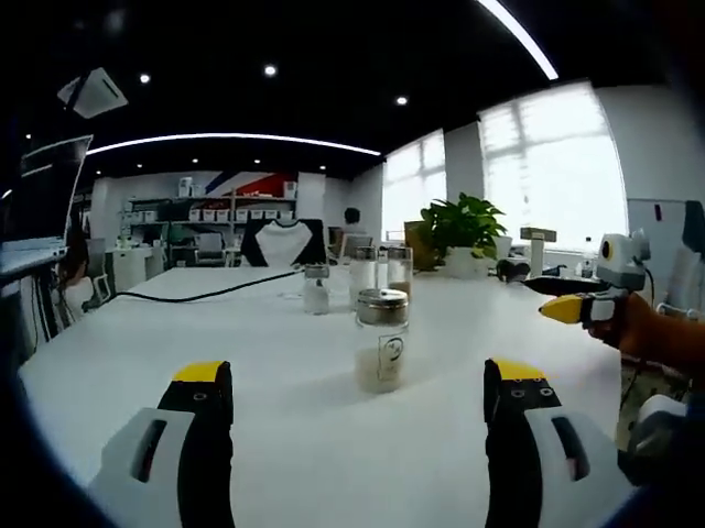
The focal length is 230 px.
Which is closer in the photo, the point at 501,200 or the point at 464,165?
the point at 501,200

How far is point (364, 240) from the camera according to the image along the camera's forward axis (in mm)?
2854

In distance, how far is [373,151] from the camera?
3.949 metres

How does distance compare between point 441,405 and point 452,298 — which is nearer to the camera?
point 441,405

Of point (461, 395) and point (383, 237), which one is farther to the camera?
point (383, 237)

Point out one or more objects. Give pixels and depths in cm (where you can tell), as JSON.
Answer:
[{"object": "black cable", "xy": [212, 294]}, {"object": "green potted plant", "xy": [463, 231], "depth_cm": 87.9}, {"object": "white table", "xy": [286, 440], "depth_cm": 11.6}, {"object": "seasoning bottle", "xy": [381, 341], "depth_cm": 17.8}]

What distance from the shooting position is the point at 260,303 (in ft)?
1.473

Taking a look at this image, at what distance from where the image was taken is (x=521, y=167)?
1.916m

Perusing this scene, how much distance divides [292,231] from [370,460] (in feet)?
4.014

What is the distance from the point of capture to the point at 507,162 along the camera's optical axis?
6.816 feet

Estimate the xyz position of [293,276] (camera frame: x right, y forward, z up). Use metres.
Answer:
(-0.240, 0.816, -0.052)

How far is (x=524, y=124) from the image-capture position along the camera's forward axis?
1.744 meters

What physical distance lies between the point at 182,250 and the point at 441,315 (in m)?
5.146

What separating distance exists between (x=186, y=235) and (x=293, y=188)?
2.705 meters

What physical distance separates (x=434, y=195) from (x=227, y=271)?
3075mm

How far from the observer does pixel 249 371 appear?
198 millimetres

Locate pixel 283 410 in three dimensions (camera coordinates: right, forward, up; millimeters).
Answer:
(-60, 148, -117)

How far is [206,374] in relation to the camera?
0.080 m
